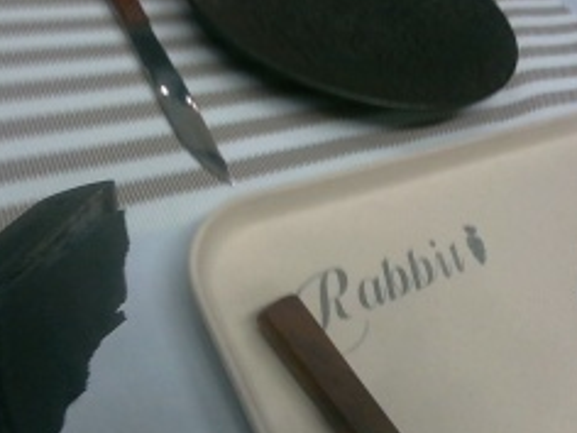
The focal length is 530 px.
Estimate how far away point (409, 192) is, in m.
0.244
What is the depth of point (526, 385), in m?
0.195
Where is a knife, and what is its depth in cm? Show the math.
Pixel: (297, 336)
Edges: (324, 413), (361, 385)
Apparent span = √((361 − 324)² + (413 − 385)²) = 46 px
Real span ≈ 1.5 cm
Depth = focal length × real span / apparent span = 530 × 1.5 / 46 = 17.3 cm
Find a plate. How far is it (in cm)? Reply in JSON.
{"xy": [336, 3], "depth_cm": 32.9}
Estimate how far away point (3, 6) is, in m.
0.261
